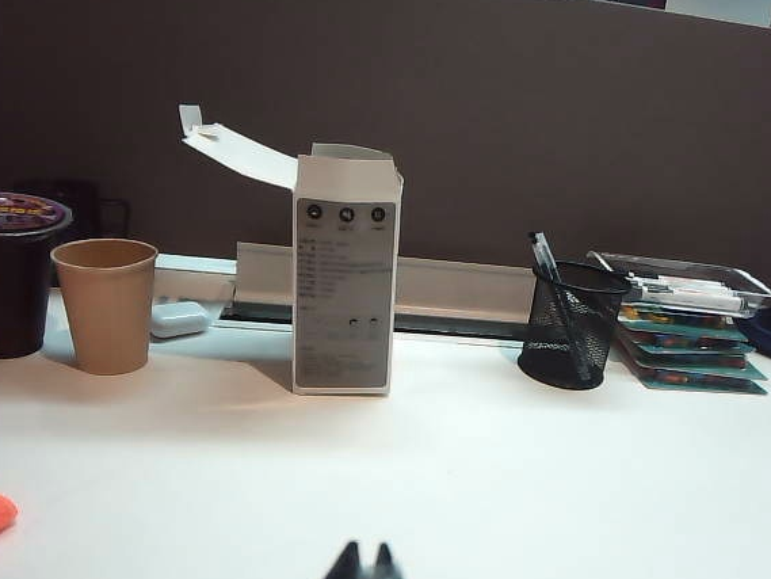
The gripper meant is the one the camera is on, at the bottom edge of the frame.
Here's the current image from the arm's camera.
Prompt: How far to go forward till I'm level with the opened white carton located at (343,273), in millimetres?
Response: 358 mm

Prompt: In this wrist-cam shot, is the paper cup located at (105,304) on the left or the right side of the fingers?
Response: left

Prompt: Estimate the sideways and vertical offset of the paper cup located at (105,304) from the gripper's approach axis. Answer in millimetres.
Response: left by 237 mm / down by 137 mm

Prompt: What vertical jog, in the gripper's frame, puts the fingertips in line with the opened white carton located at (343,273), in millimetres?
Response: down by 115 mm

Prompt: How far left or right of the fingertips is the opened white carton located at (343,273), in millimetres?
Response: left by 57 mm

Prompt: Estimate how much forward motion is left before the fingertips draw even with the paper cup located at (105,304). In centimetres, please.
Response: 34.7 cm

